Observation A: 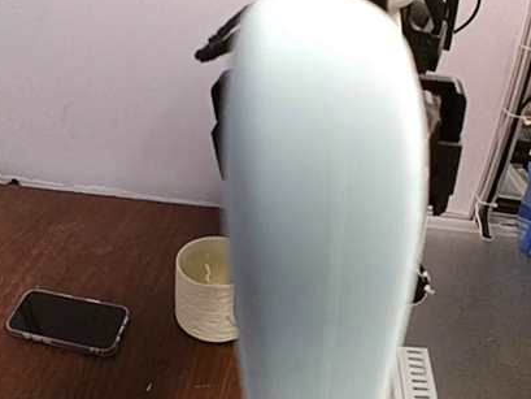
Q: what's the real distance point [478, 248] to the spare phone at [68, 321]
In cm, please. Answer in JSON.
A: {"estimate_cm": 62.9}
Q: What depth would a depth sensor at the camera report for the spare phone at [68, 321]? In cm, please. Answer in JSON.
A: {"estimate_cm": 47.9}
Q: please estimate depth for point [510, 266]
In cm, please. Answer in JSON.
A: {"estimate_cm": 63.5}
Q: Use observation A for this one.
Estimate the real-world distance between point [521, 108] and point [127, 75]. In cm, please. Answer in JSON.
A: {"estimate_cm": 66.1}
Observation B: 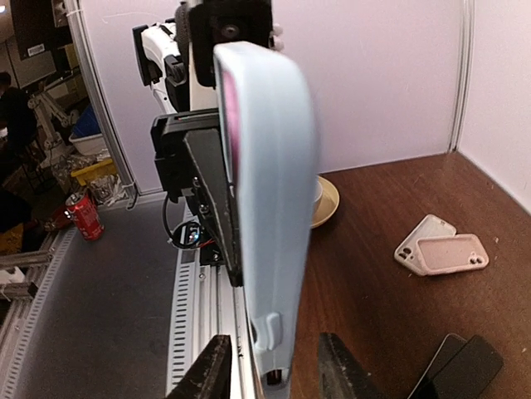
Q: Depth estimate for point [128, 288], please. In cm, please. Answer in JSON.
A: {"estimate_cm": 48.2}
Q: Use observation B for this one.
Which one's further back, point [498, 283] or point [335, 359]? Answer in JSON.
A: {"estimate": "point [498, 283]"}
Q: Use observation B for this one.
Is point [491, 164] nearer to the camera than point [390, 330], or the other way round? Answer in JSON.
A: {"estimate": "point [390, 330]"}
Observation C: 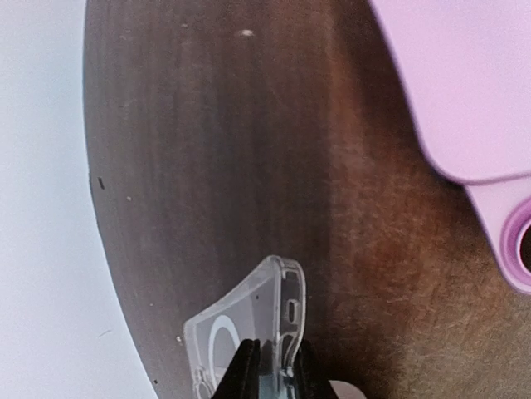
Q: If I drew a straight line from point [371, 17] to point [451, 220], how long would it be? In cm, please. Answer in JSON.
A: {"estimate_cm": 7.4}
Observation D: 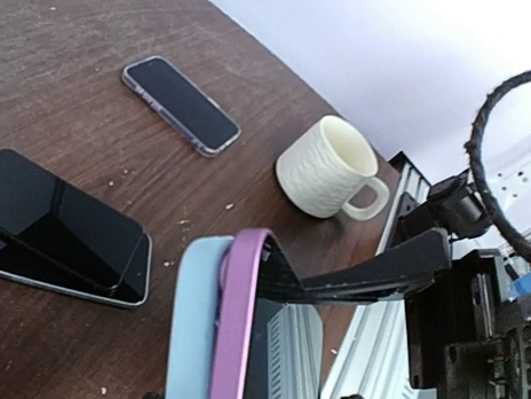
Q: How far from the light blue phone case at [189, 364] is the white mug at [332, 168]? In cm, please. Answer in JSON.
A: {"estimate_cm": 35.5}
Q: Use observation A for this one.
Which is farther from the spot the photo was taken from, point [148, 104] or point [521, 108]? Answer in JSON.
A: {"estimate": "point [148, 104]"}
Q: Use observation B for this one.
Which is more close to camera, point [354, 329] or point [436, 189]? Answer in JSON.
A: {"estimate": "point [354, 329]"}
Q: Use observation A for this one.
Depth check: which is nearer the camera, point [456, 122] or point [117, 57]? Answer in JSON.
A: {"estimate": "point [456, 122]"}
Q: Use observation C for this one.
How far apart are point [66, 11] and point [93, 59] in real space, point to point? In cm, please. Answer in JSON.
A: {"estimate_cm": 13.1}
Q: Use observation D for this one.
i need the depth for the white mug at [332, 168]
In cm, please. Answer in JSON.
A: {"estimate_cm": 41.5}
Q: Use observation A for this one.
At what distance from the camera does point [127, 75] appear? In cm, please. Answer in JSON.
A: {"estimate_cm": 70.3}
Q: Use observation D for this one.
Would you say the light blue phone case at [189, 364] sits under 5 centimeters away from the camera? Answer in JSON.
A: {"estimate": false}
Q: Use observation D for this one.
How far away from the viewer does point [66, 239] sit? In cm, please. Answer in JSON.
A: {"estimate_cm": 26.3}
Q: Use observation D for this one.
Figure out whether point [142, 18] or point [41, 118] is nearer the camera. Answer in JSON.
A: {"estimate": "point [41, 118]"}
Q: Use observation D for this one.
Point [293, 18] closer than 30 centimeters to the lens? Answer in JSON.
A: {"estimate": false}
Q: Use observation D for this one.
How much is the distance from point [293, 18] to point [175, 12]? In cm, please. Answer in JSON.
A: {"estimate_cm": 23.5}
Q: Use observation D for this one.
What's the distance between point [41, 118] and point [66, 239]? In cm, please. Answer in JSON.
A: {"estimate_cm": 14.0}
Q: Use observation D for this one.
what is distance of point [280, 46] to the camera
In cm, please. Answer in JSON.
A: {"estimate_cm": 72.9}
